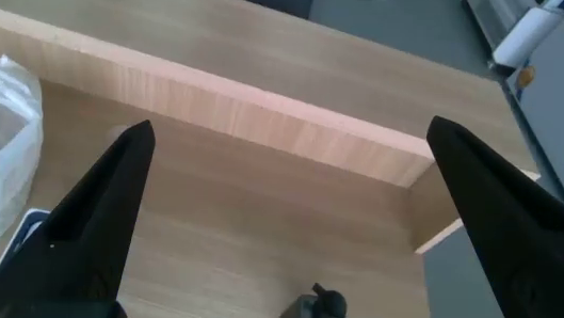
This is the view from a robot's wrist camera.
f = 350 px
Need depth of the spot at <176, 156> from the camera. 0.627 meters, roughly.
Given the spot at <52, 195> and the spot at <344, 220>, return the one farther from the camera. That's the spot at <344, 220>.
What distance separates the spot at <264, 165> from the spot at <176, 156>? My estimate is 0.166 meters.
How far into the scene is the spot at <115, 70>, counting from the camera? Maybe 0.613 meters.
What's the distance from my viewpoint to the spot at <264, 165>? Around 0.668 meters.
distance from camera to the spot at <356, 265>? Approximately 0.610 meters.
please estimate depth for the spot at <359, 154> Estimated at 0.675 meters.
